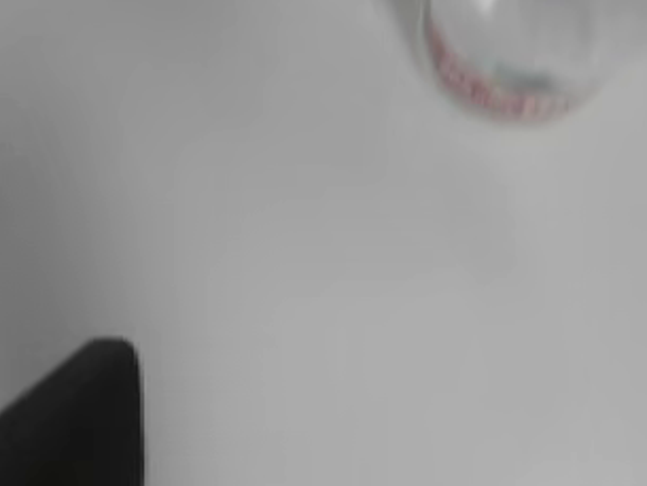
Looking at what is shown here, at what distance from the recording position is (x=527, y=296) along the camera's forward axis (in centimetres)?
35.6

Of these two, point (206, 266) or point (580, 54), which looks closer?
point (580, 54)

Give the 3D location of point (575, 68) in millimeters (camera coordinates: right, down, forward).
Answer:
(67, -46, 271)

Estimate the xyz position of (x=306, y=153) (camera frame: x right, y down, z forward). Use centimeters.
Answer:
(-0.6, -3.1, 36.5)

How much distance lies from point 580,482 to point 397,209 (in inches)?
4.29

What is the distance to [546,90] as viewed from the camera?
0.956 ft

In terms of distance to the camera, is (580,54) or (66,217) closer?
(580,54)

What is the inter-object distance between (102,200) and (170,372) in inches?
2.47

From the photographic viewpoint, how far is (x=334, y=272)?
1.186 ft

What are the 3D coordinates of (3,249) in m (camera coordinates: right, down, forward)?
(-0.107, 0.001, 0.370)

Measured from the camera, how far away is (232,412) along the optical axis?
1.183 feet

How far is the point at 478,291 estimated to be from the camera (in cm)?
35.8

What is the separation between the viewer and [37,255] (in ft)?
1.210

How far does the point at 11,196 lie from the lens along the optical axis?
371 mm

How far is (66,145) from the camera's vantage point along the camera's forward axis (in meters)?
0.371

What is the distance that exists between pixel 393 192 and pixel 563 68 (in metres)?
0.103

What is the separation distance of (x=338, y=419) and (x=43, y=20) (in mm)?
173

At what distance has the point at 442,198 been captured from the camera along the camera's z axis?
0.361 meters

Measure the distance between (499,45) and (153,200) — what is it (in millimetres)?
147

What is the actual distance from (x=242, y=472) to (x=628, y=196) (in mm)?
160
